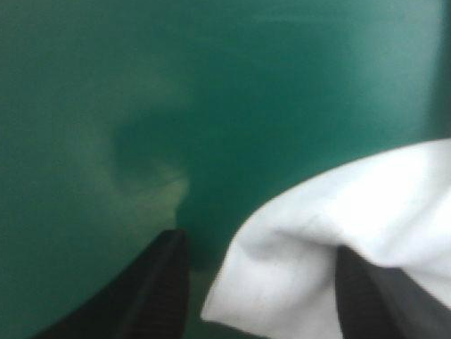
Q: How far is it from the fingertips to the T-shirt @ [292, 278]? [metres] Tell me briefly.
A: Looks like 0.010 metres.
